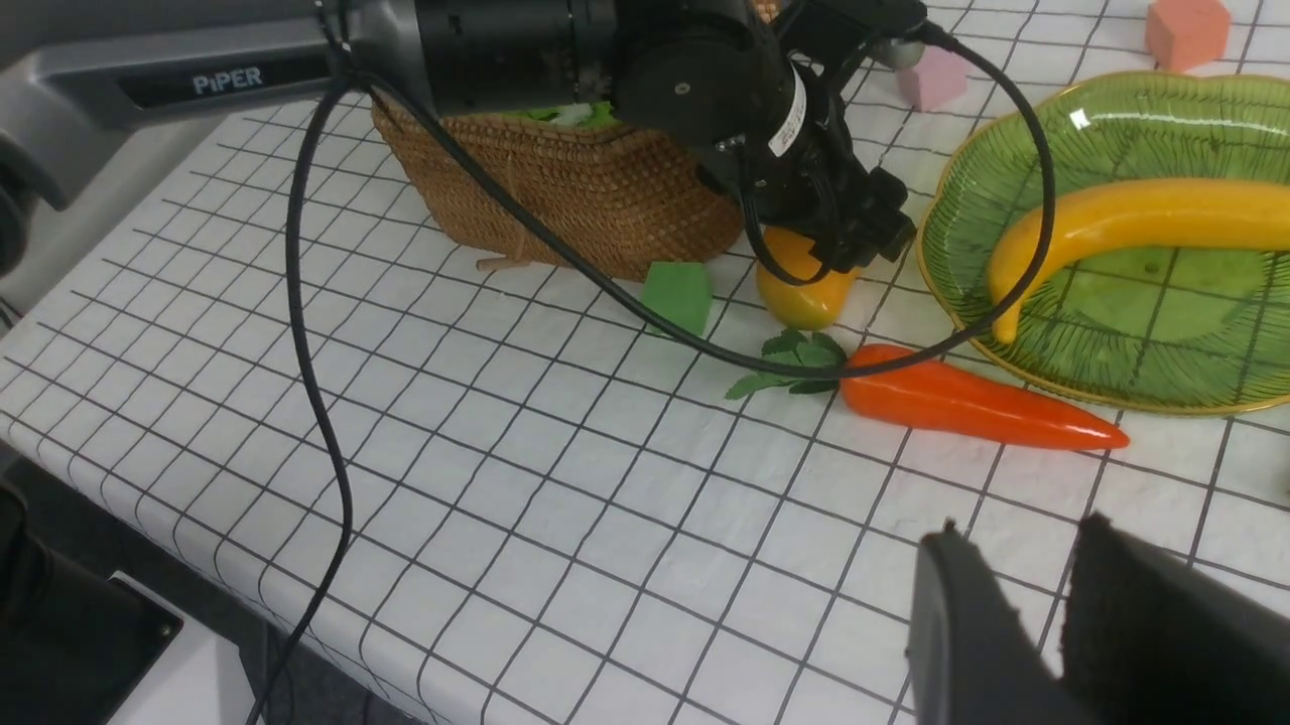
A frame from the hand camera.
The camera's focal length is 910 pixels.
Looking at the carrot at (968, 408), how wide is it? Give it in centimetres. 3.2
